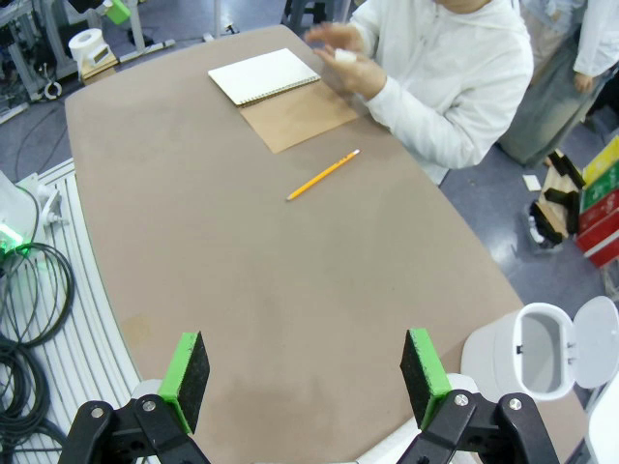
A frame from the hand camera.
(1) I want to know how far the spot at <57, 64> is from the camera. No need to be exact.
Solution: It's 160 cm away.
(2) Does the spot at <333, 84> fall at a range of less than 30 cm from the camera?
Solution: No
(3) I need to know which of the spot at <444, 340> and the spot at <314, 443> is farther from the camera.
Solution: The spot at <444, 340> is the more distant one.
(4) So how far away from us is the spot at <412, 427> in this picture? No need to be exact.
Solution: I'd say 43 cm.
